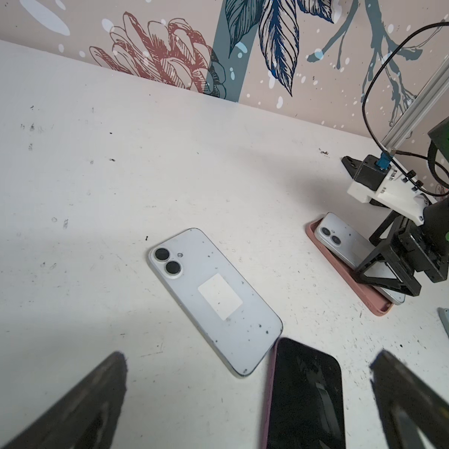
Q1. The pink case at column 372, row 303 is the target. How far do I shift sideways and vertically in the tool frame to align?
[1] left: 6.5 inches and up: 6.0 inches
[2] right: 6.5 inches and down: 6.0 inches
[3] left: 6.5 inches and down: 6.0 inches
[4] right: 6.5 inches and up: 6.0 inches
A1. 2

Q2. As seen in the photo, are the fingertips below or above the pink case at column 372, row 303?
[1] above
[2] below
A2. 2

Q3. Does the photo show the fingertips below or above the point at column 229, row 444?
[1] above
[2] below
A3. 1

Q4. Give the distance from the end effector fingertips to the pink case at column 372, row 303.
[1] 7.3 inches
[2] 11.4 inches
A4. 2

